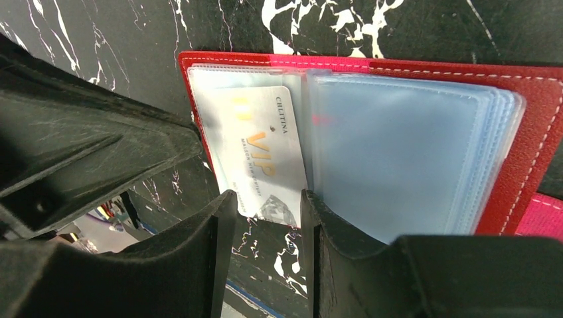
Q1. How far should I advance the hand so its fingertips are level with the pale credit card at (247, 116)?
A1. It's 2.7 cm.

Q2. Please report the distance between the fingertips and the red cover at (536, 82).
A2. Roughly 11.3 cm.

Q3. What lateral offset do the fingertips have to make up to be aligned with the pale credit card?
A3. Probably 0.9 cm to the left.

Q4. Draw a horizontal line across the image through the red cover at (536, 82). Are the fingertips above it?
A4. No.

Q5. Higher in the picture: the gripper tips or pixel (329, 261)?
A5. In the picture, the gripper tips appear higher than pixel (329, 261).

